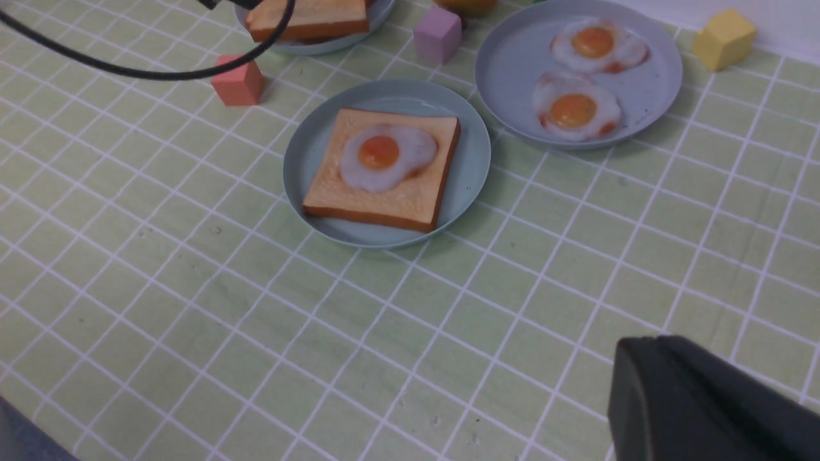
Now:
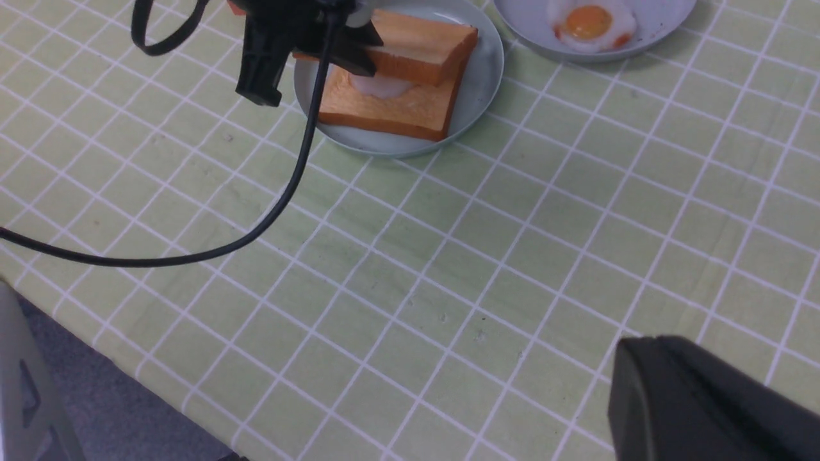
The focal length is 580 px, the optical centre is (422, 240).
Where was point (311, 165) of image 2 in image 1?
[300, 257]
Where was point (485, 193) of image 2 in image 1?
[476, 284]
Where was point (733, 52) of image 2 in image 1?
[718, 137]
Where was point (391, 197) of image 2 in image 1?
[381, 290]
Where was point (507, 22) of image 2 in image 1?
[492, 112]
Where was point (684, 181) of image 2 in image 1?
[677, 270]
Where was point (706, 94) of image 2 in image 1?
[694, 180]
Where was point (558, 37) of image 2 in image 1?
[544, 126]
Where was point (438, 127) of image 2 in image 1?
[427, 218]
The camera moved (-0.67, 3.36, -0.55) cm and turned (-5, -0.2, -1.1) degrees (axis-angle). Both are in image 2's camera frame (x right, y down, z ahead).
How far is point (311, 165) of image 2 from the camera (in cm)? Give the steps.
Match in image 1: (300, 257)
Lens distortion: small
Corrected for the turn = (300, 257) rotated by (5, 0.2, 1.1) degrees = (302, 204)
Parallax in y = 204 - 165 = 39 px
Pixels from centre = 204 - 240 = -36 px
Depth = (focal length * move down - pixels from centre * move ahead) / parallax = (580 * 3.36 - (-36) * (-0.55)) / 39 = (1948.8 - 19.8) / 39 = 1929 / 39 = 49.5 cm
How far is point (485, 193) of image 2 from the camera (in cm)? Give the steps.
Match in image 1: (476, 284)
Lens distortion: small
Corrected for the turn = (476, 284) rotated by (5, 0.2, 1.1) degrees = (478, 234)
Parallax in y = 234 - 193 = 41 px
Pixels from centre = 234 - 240 = -6 px
Depth = (focal length * move down - pixels from centre * move ahead) / parallax = (580 * 3.36 - (-6) * (-0.55)) / 41 = (1948.8 - 3.3) / 41 = 1945.5 / 41 = 47.5 cm
